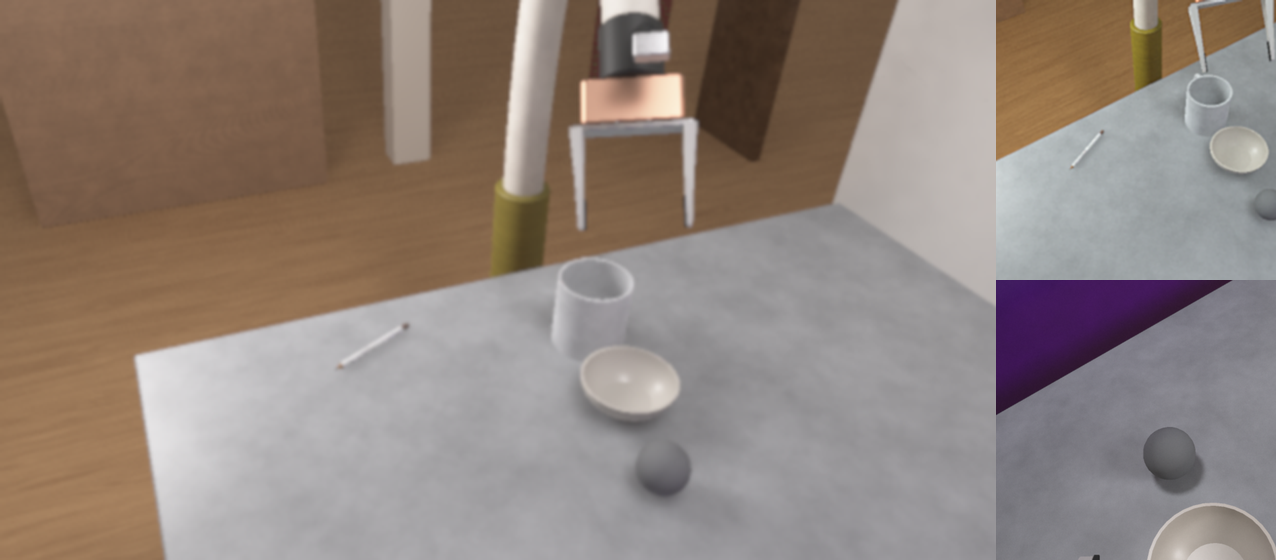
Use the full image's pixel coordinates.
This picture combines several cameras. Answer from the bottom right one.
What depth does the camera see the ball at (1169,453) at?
38.5 centimeters

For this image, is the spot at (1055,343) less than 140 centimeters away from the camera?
yep

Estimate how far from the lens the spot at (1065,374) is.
77.0 centimeters

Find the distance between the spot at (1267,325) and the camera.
53.6 centimeters

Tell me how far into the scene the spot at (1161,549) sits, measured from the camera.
35.5 centimeters

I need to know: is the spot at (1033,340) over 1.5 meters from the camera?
nope

